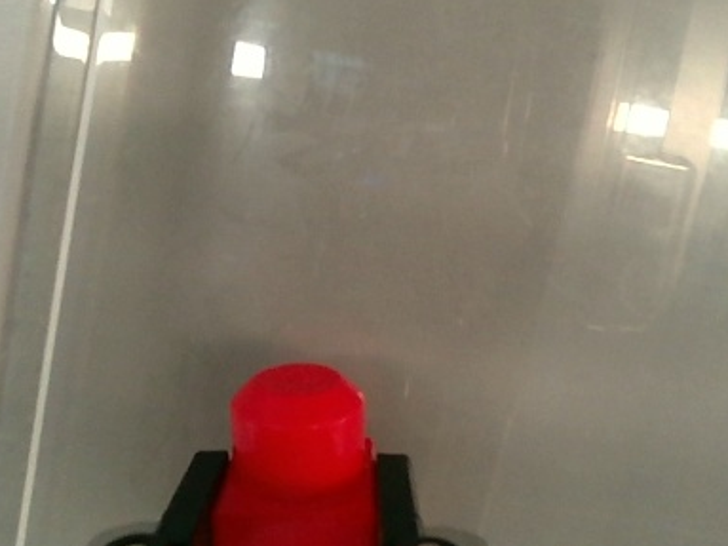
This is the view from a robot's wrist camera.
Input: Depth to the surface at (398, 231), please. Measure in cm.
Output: Approximately 16.5 cm
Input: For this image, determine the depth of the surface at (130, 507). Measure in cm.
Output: Approximately 18.0 cm
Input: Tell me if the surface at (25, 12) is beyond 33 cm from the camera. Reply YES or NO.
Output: NO
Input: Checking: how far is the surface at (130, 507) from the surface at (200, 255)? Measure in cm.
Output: Approximately 6.5 cm
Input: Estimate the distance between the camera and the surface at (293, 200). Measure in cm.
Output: Approximately 16.6 cm
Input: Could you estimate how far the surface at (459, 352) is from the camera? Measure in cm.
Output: Approximately 16.9 cm
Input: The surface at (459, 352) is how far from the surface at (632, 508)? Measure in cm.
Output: Approximately 5.5 cm
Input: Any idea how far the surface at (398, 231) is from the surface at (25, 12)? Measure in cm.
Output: Approximately 10.0 cm
